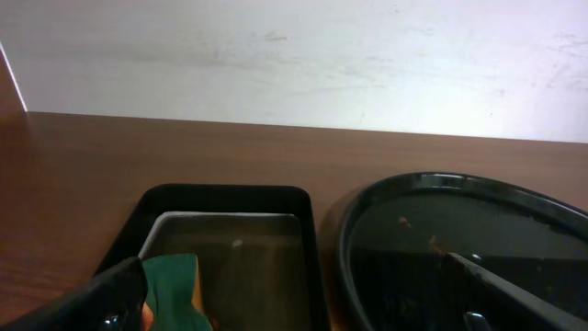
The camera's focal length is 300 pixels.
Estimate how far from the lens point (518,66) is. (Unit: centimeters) 58.2
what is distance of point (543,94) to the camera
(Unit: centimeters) 60.6
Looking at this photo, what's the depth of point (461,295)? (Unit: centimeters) 8.4
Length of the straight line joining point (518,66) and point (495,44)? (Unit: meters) 0.070
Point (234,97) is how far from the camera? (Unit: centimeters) 62.4
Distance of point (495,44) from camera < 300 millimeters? no
